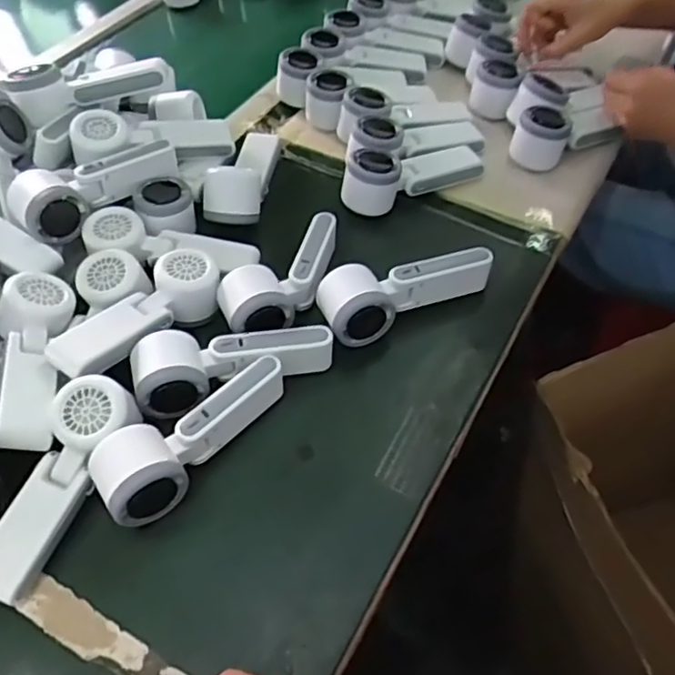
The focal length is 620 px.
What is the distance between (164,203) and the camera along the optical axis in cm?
62.6

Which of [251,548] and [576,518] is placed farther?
[576,518]

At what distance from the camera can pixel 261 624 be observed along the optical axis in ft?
1.41

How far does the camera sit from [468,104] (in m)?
0.79

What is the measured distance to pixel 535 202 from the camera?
28.65 inches

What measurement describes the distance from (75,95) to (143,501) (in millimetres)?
456

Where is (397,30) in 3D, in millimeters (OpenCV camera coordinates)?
(82, -421, 857)

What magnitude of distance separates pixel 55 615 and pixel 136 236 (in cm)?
33.8

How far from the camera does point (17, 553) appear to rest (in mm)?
439

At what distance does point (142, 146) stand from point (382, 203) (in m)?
0.26

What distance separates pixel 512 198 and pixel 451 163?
0.370 feet

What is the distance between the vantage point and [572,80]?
0.84 m

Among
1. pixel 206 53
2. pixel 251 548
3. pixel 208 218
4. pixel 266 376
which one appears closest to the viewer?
pixel 251 548

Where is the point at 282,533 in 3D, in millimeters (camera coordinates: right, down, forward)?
(-41, 147, 469)

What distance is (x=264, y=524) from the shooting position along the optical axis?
47.4 cm

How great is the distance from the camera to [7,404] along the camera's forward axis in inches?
18.44

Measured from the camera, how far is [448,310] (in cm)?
60.3

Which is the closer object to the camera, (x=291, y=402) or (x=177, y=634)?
(x=177, y=634)

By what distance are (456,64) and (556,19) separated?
12.9cm

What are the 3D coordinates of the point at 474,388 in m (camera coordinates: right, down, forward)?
(0.119, 0.045, 0.544)

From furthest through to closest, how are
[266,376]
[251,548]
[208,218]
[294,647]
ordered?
1. [208,218]
2. [266,376]
3. [251,548]
4. [294,647]

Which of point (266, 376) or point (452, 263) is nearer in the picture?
point (266, 376)

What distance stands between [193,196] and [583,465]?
0.49 metres
